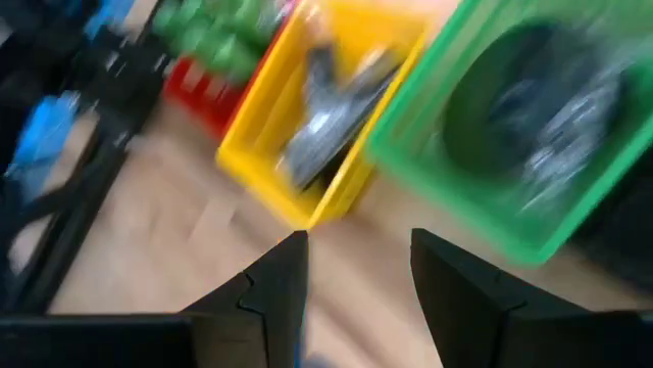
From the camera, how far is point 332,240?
26.8 centimetres.
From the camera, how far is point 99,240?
43.7 centimetres.
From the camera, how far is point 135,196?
41.6 centimetres.
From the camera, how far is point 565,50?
16.6 centimetres.
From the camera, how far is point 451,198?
18.0 centimetres.
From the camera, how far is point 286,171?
27.0 centimetres.
